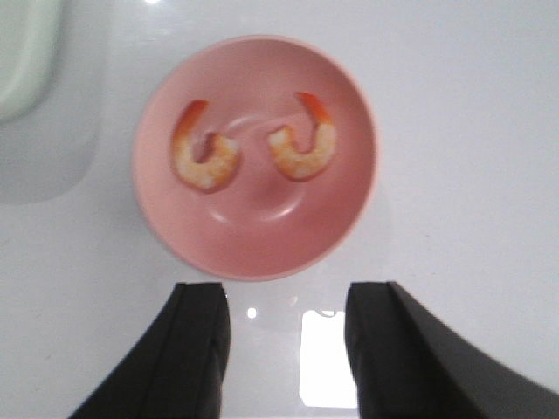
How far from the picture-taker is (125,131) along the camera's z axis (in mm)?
299

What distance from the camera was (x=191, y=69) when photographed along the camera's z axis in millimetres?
244

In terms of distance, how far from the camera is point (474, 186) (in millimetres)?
299

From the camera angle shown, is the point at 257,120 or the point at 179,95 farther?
the point at 257,120

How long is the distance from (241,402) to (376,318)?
0.223 metres

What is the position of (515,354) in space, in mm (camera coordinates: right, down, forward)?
(159, 104, 290)

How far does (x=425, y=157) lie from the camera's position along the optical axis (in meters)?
0.300

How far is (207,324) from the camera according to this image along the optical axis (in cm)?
9.2

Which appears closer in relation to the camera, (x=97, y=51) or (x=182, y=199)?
(x=182, y=199)

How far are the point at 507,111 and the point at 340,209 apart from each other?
150 millimetres

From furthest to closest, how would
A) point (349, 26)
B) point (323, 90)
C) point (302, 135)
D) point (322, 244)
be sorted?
point (349, 26)
point (302, 135)
point (323, 90)
point (322, 244)

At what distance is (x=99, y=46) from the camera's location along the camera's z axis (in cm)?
30.4

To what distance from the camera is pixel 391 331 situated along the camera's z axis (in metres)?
0.091

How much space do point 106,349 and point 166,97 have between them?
17.0cm

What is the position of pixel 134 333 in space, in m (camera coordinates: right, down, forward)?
(-0.094, 0.089, 0.288)

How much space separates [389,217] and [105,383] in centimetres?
24.6

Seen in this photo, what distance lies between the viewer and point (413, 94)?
30.4cm

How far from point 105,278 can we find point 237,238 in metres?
0.096

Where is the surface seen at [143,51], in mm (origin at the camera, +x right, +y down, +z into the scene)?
(-93, -104, 304)

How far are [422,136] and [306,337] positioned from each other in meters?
0.160

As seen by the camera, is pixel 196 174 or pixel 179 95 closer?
pixel 179 95

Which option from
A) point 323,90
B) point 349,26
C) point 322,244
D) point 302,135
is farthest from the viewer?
point 349,26

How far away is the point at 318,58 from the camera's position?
24.7 cm
